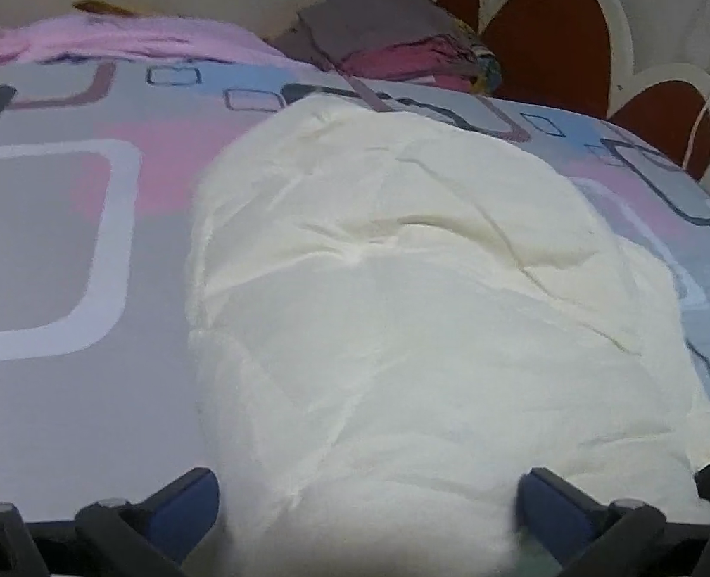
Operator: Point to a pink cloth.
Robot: column 104, row 32
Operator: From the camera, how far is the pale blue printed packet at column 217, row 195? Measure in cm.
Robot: No pale blue printed packet in this image.
